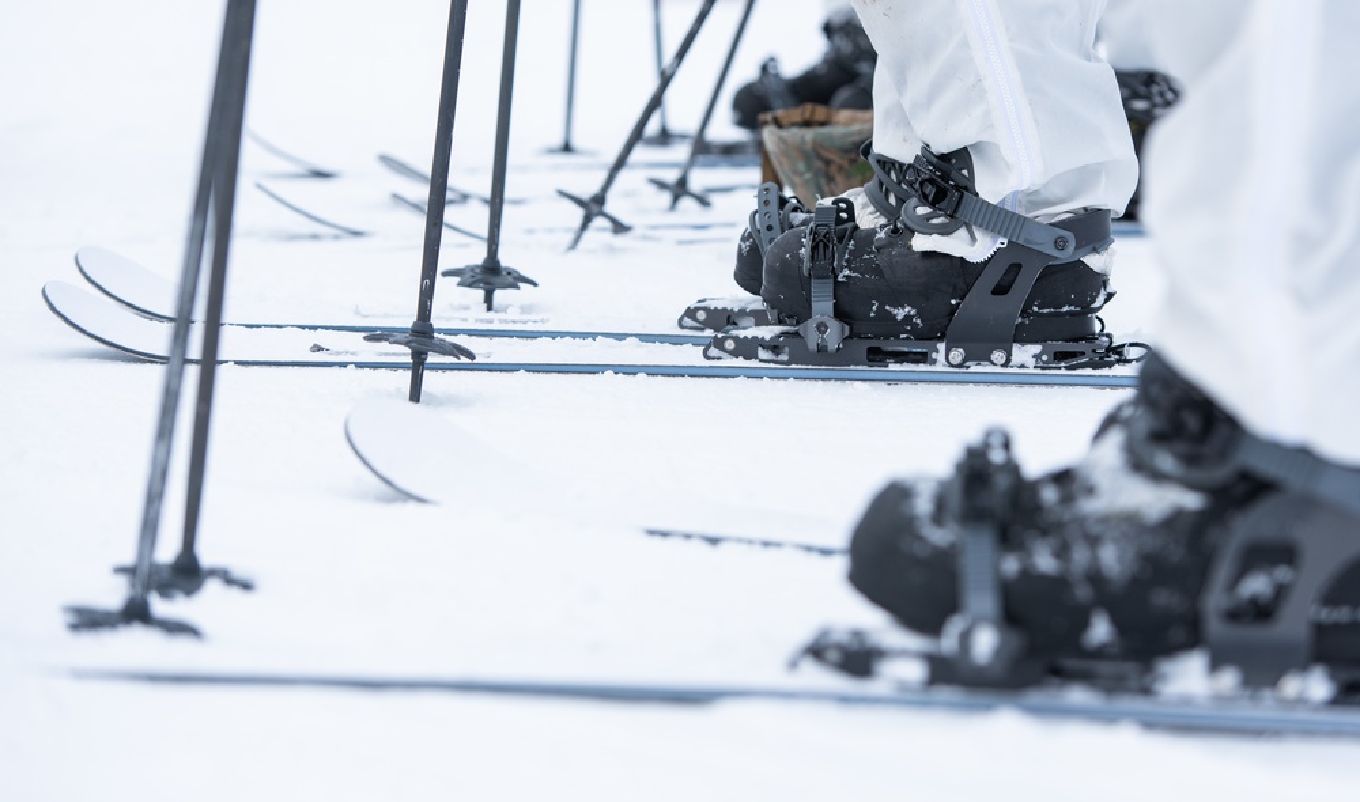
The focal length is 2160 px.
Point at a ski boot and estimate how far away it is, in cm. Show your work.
Pixel: (933, 288)
Edge pixels: (762, 280), (1109, 288)
Size in pixels = sqrt((1109 - 762)^2 + (288 - 280)^2) = 347 px
Actual size: about 32.2 cm
Depth = focal length * actual size / size in pixels = 2160 * 32.2 / 347 = 200.4 cm
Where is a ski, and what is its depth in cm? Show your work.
Pixel: (499, 355)
Edge pixels: (51, 306), (1136, 379)
Size in pixels = sqrt((1136 - 51)^2 + (379 - 306)^2) = 1087 px
Actual size: about 102.3 cm
Depth = focal length * actual size / size in pixels = 2160 * 102.3 / 1087 = 203.3 cm
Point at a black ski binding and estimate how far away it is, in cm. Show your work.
Pixel: (979, 305)
Edge pixels: (682, 321), (1110, 239)
Size in pixels = sqrt((1110 - 682)^2 + (321 - 239)^2) = 436 px
Actual size: about 40.5 cm
Depth = focal length * actual size / size in pixels = 2160 * 40.5 / 436 = 200.6 cm
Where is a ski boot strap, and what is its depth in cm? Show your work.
Pixel: (981, 562)
Edge pixels: (978, 681), (989, 431)
Size in pixels = sqrt((989 - 978)^2 + (681 - 431)^2) = 250 px
Actual size: about 14.9 cm
Depth = focal length * actual size / size in pixels = 2160 * 14.9 / 250 = 128.7 cm
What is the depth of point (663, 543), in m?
1.483
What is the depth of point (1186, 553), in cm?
128.2
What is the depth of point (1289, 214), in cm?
123.9
